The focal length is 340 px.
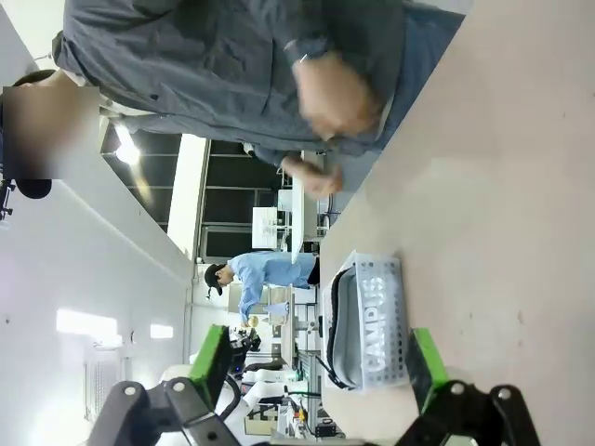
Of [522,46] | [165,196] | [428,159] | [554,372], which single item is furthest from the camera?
[165,196]

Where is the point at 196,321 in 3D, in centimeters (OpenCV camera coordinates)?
(-178.0, 157.1, 555.3)

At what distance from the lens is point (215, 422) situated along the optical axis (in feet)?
0.248

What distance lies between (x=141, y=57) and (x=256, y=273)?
2.050 meters

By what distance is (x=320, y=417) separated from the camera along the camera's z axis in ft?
6.979

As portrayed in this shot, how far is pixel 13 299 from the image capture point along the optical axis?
152.7 centimetres

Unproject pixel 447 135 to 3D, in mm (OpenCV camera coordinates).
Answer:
(177, -115, 360)

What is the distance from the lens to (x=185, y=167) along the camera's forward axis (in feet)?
19.356

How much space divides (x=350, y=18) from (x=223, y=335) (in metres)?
0.548

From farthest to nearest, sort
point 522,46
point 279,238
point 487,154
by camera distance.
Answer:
point 279,238
point 487,154
point 522,46

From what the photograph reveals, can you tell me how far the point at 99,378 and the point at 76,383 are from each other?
0.391 metres

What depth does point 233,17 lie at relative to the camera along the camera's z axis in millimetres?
456

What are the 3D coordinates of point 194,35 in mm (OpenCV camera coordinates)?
(-167, -316, 458)

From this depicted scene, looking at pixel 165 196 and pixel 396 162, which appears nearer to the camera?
pixel 396 162

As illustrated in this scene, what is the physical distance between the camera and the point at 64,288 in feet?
6.938

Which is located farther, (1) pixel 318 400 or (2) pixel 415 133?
(1) pixel 318 400

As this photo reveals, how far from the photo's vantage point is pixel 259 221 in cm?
498.2

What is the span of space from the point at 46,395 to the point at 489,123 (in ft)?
8.914

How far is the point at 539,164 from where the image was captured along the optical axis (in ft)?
0.697

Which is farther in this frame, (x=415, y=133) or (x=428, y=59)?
(x=428, y=59)

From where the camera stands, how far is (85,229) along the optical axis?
7.976ft

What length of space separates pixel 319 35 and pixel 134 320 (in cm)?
372.3

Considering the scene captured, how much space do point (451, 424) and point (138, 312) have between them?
4.028 m
